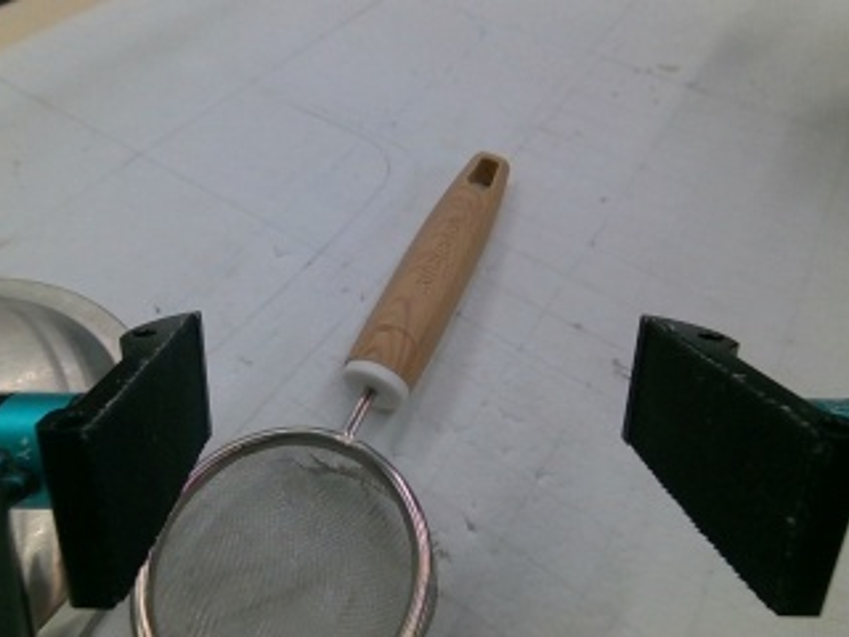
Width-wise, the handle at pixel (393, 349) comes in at 0.8 inches.
